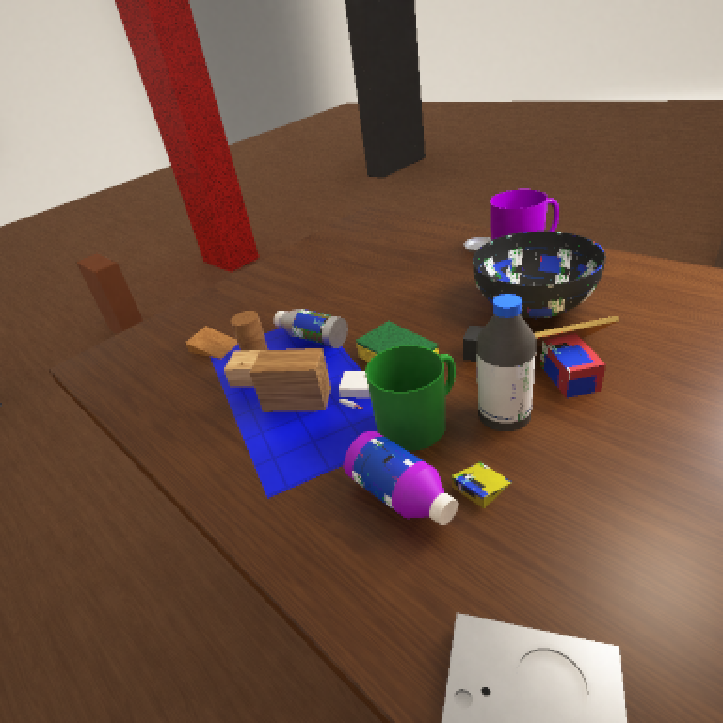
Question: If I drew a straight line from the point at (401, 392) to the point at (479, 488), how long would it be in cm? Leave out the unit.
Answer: 13.3

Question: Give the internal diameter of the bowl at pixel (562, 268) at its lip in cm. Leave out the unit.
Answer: 18.9

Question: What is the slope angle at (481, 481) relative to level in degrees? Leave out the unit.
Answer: 19

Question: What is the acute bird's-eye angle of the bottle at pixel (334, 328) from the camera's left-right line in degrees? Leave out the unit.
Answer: 33

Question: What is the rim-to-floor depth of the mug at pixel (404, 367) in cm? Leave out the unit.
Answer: 9.4

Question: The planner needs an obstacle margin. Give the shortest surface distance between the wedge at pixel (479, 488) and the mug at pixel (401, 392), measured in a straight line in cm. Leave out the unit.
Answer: 6.0

